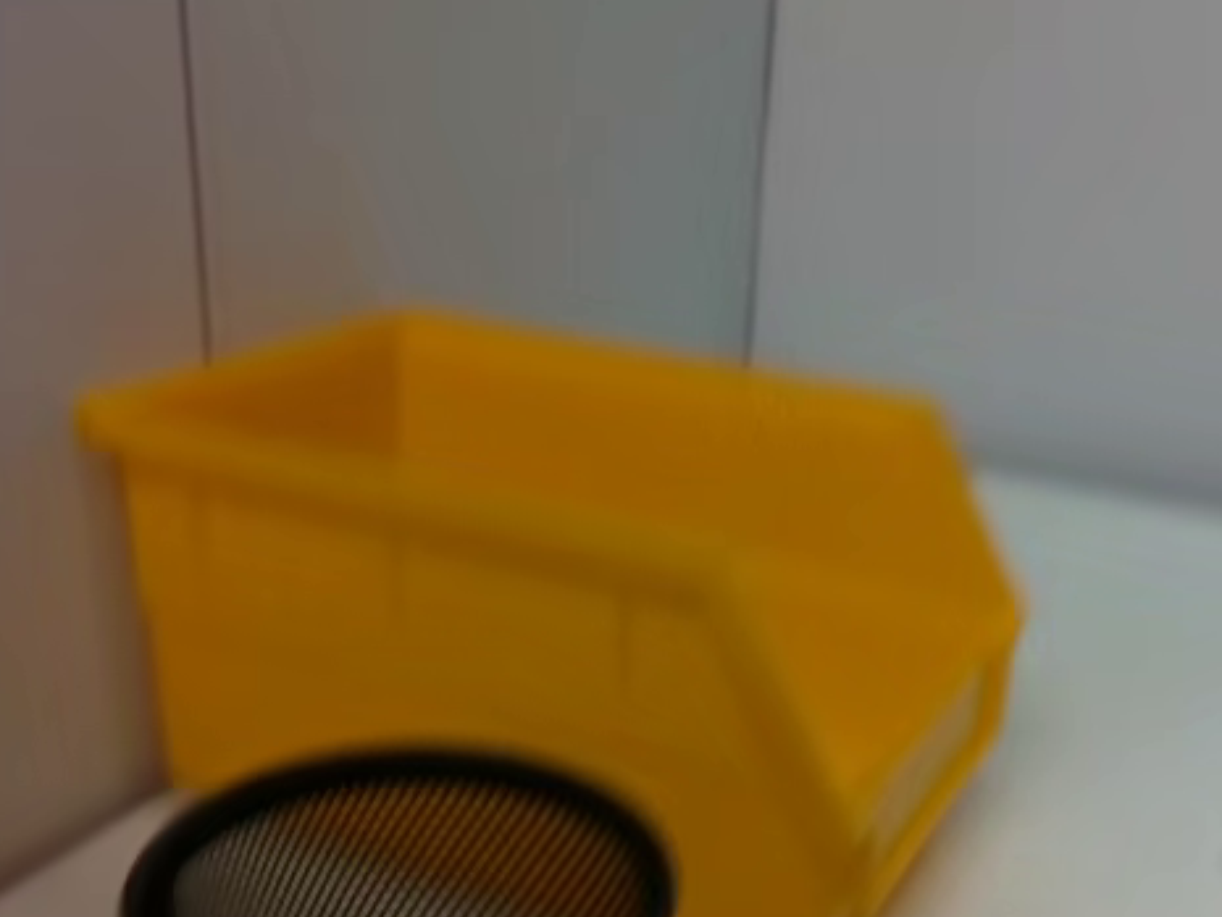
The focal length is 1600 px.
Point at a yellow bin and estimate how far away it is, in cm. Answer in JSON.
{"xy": [710, 589], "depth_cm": 33.9}
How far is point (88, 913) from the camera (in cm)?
40.4
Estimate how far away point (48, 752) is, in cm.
42.0
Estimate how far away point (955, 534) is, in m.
0.450
